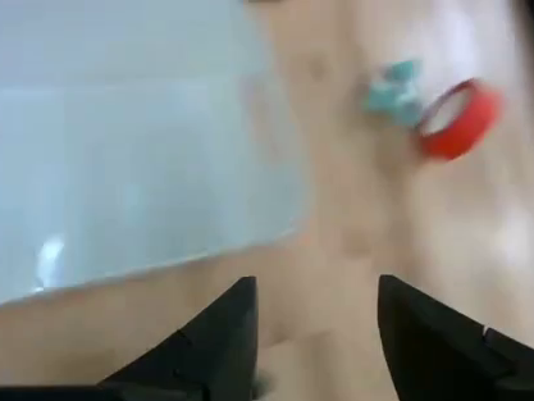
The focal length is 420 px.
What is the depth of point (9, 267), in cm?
22.3
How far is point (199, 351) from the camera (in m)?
0.067
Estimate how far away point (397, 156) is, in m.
0.344
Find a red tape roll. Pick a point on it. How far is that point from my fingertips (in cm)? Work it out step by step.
Where the fingertips would meet: at (328, 299), depth ≈ 10.9 cm
Red tape roll: at (459, 121), depth ≈ 31.9 cm
Ahead = object depth - fingertip depth = 31.9 - 10.9 = 21.0 cm
Right of the fingertips ≈ 12.1 cm
Down from the fingertips ≈ -10.0 cm
Distance = sqrt(ahead^2 + right^2 + down^2) = sqrt(21.0^2 + 12.1^2 + (-10.0)^2) = 26.2 cm
